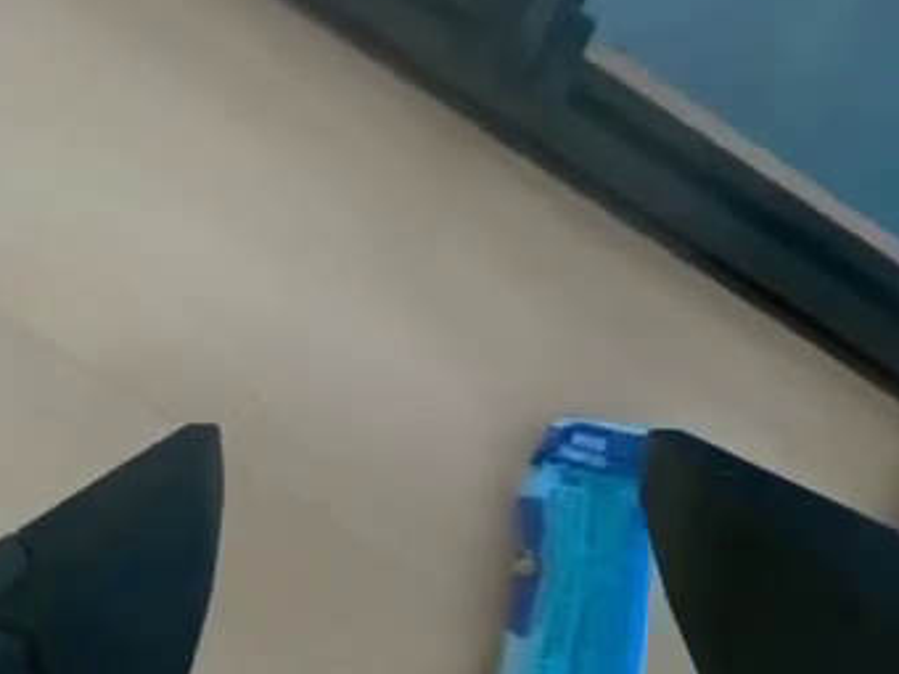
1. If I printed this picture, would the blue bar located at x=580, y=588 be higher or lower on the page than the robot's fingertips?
lower
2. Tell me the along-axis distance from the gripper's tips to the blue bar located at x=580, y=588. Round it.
0.06 m
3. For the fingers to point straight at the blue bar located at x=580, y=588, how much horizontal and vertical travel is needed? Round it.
right: 0.04 m / down: 0.06 m
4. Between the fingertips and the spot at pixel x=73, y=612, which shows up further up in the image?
the fingertips
